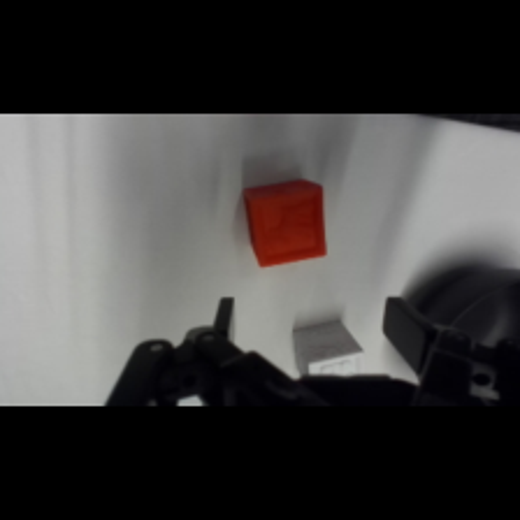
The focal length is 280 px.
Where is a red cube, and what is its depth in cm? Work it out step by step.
Position in the image: (286, 221)
Edge pixels: (249, 229), (322, 217)
Size in the image = √((322 − 249)² + (229 − 217)²) = 74 px
Actual size ≈ 5.6 cm
Depth = focal length × actual size ÷ size in the image = 280 × 5.6 ÷ 74 = 21.2 cm
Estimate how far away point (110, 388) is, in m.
0.298
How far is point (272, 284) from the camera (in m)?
0.281
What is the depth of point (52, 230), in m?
0.235
